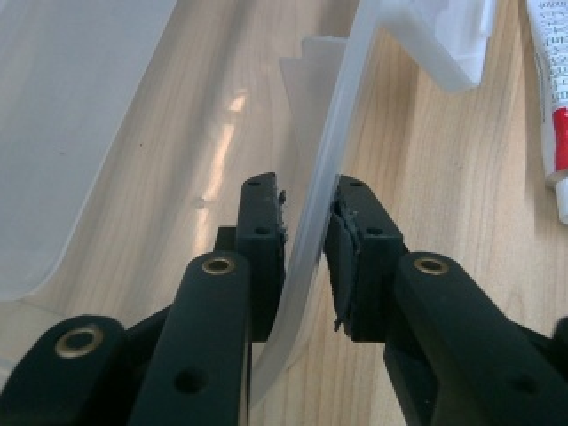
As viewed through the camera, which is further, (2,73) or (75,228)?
(2,73)

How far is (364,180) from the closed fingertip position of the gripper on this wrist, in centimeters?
8.3

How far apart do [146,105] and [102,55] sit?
5.2 centimetres

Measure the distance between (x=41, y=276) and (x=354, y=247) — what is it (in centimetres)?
18.2

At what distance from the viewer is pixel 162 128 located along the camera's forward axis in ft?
0.701

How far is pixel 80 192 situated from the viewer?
208mm

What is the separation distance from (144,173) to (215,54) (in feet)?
0.273

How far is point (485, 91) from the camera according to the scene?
193 mm

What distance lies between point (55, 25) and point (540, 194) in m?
0.302

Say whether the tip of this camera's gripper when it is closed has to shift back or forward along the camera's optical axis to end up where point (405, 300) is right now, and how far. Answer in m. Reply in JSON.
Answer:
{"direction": "back", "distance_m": 0.040}

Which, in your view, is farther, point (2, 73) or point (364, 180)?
point (2, 73)

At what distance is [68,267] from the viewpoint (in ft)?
0.635

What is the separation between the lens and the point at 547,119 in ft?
0.566

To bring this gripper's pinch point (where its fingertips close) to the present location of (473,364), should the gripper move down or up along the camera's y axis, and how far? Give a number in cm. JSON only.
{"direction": "down", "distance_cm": 1.9}

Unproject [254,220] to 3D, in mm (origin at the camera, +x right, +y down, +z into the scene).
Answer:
(-7, 2, 90)

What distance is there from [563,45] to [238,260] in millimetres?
191

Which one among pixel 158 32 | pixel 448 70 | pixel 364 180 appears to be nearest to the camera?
pixel 448 70

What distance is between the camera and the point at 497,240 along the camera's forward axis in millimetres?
169

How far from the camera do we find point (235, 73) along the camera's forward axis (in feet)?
0.721

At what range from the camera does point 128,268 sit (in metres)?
0.188

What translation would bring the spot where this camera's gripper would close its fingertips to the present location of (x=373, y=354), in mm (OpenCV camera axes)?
(30, 57, 49)

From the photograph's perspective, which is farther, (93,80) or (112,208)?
(93,80)

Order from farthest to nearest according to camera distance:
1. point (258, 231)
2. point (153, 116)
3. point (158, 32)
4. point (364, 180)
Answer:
point (158, 32) > point (153, 116) > point (364, 180) > point (258, 231)

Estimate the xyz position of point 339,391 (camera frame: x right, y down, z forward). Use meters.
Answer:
(0.023, 0.073, 0.158)

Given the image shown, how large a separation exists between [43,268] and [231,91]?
0.138 meters

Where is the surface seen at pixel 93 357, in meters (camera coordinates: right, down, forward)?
(-0.028, 0.021, 0.056)

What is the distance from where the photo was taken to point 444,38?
117 millimetres
